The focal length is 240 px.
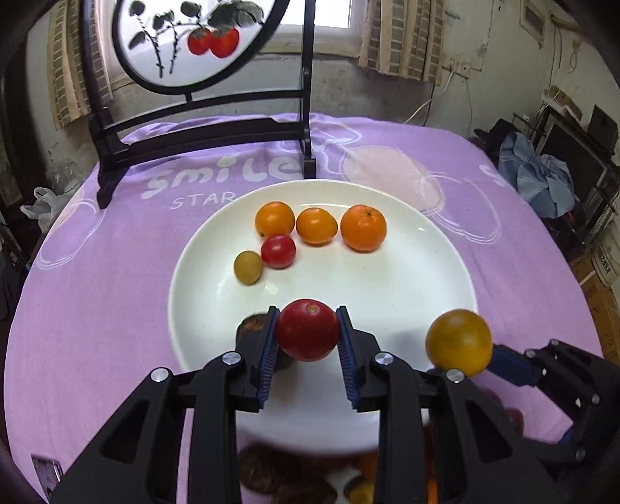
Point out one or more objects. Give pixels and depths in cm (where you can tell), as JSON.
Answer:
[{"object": "small card", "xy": [47, 471]}, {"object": "small red tomato", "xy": [278, 251], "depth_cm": 20.1}, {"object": "small yellow-green fruit", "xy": [248, 268], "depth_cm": 19.0}, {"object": "round painted screen", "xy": [202, 132], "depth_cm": 30.9}, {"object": "white plate", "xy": [388, 295], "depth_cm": 20.2}, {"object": "dark brown fruit", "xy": [250, 328]}]

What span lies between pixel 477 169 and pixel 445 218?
22.1 centimetres

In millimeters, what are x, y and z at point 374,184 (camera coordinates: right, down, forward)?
(92, -97, 305)

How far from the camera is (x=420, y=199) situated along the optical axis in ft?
0.944

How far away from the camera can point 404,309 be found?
0.634 ft

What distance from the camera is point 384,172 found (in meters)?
0.320

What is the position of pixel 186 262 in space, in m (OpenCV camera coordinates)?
(-0.102, 0.006, 0.184)

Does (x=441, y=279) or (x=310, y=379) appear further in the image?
(x=441, y=279)

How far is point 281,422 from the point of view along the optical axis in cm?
12.3

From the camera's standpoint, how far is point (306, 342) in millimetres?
98

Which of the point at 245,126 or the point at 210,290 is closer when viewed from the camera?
the point at 210,290

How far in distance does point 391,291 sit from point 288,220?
0.115 metres

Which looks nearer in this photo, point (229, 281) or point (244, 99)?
point (229, 281)

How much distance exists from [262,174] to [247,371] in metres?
0.280

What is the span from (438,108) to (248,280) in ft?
3.799

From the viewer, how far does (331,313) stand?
0.107 meters

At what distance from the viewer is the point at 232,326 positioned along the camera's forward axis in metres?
0.178

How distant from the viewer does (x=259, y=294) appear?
0.198 metres
